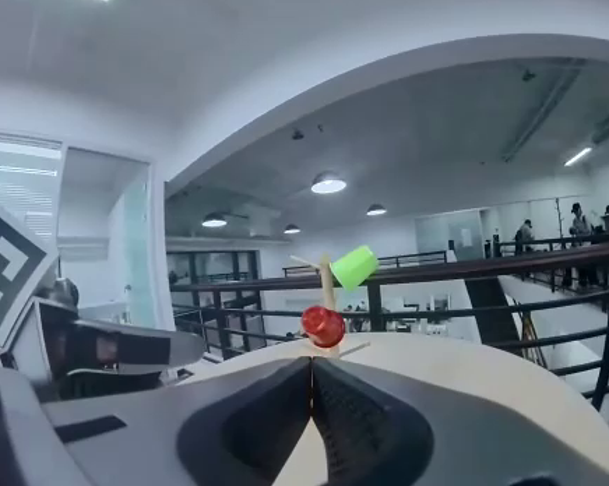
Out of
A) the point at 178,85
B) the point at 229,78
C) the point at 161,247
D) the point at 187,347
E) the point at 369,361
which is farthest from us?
the point at 178,85

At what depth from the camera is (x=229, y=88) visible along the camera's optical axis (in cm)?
166.9

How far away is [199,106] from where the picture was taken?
1.946 metres

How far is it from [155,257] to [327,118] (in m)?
3.005

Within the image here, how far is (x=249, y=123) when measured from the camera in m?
1.443

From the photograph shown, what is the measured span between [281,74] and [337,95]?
47.7cm

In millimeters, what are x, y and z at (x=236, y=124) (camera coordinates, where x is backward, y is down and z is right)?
(-1520, -929, -537)

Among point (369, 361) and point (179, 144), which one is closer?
point (369, 361)

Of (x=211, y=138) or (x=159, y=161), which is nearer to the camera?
(x=211, y=138)

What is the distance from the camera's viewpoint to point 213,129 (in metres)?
1.713

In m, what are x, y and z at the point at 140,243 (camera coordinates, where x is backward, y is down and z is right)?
(-1.956, -0.010, -1.753)

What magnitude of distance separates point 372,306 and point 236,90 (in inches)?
79.04

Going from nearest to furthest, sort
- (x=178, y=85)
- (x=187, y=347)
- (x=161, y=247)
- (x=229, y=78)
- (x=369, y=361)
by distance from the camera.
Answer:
1. (x=187, y=347)
2. (x=369, y=361)
3. (x=229, y=78)
4. (x=161, y=247)
5. (x=178, y=85)

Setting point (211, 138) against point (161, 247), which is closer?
point (211, 138)

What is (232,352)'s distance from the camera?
1.633 m

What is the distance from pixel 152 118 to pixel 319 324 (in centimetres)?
289.3

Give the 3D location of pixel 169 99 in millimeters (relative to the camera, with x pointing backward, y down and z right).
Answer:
(-2116, -1781, -1679)

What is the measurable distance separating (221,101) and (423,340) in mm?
2315

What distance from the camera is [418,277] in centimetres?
89.6

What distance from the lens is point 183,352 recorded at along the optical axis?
159 millimetres

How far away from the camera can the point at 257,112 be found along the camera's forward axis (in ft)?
4.608

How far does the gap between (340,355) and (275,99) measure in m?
1.562

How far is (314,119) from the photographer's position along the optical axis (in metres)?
3.031
